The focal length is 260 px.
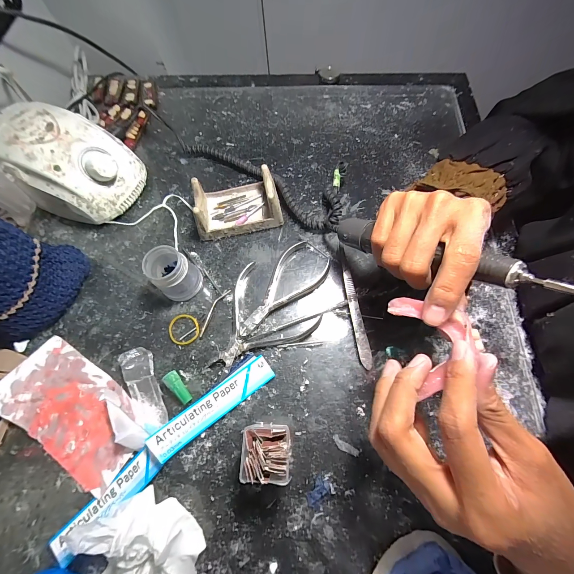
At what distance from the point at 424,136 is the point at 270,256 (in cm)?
27.7

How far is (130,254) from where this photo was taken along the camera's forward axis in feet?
1.02

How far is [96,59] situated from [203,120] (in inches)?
9.47

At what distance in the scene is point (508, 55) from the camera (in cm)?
67.4

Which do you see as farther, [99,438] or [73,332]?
[73,332]

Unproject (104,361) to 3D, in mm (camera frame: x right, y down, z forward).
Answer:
(-185, 75, 265)

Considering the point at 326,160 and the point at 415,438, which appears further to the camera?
the point at 326,160

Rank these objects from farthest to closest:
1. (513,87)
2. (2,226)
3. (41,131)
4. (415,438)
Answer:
(513,87)
(41,131)
(2,226)
(415,438)

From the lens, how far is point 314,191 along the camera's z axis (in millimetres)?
335

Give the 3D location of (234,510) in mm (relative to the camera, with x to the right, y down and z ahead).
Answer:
(-43, 184, 216)

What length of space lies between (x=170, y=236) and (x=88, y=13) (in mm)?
409

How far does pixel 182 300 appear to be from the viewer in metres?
0.29

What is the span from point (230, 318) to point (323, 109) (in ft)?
1.10

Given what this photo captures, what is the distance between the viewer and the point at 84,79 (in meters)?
0.43

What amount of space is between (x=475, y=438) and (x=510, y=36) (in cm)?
97.5

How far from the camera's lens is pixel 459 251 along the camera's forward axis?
14.1 cm

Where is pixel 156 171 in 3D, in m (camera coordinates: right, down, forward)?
(-0.179, -0.158, 0.359)

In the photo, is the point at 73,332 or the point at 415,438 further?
the point at 73,332

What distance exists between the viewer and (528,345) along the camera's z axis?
10.14 inches

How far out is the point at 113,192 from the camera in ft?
1.00

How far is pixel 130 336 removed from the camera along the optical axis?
0.28 metres

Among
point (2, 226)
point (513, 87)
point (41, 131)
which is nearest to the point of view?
point (2, 226)

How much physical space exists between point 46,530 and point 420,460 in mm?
302
